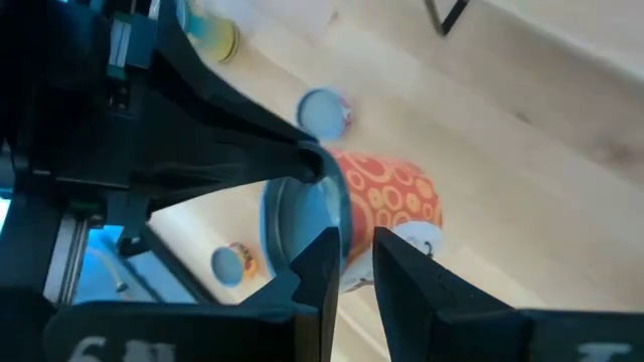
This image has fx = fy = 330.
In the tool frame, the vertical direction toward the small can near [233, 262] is down.
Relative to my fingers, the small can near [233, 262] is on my left.
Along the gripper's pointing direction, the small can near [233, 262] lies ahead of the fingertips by 0.321 metres.
